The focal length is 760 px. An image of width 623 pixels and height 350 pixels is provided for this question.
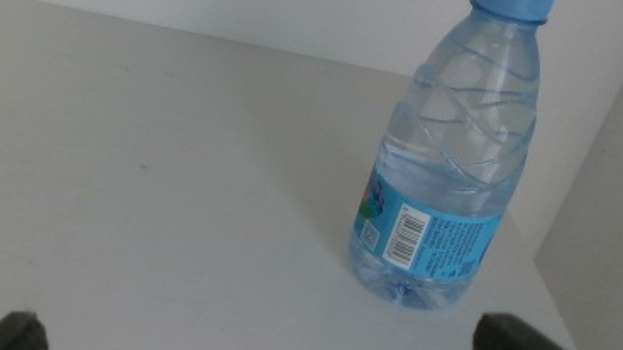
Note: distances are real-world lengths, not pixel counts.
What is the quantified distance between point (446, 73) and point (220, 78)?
0.258m

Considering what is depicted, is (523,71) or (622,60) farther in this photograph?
(622,60)

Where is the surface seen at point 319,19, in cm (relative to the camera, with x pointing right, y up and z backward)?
(0.6, 12.9, -63.6)

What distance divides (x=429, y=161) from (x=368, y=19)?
0.994 ft

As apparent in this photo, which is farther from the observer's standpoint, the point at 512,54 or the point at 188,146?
the point at 188,146

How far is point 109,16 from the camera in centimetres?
61.6

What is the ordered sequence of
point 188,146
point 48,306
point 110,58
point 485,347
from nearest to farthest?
point 485,347
point 48,306
point 188,146
point 110,58

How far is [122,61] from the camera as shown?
1.817 ft

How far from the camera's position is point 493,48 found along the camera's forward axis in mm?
343

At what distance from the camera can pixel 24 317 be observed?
10.9 cm

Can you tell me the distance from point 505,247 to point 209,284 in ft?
0.664

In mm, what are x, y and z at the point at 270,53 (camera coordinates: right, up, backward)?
(-35, 102, -640)

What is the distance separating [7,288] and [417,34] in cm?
42.2

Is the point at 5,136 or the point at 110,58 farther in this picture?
the point at 110,58

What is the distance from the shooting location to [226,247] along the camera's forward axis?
15.98 inches

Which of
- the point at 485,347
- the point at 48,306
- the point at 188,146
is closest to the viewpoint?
the point at 485,347

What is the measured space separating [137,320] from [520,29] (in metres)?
0.211

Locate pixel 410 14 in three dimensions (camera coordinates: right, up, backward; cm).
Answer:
(8.0, 13.2, -63.9)

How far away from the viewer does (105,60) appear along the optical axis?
550 mm

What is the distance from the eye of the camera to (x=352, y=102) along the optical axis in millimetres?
602

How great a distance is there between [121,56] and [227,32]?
0.109 m

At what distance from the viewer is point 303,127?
1.787 ft

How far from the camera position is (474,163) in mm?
357
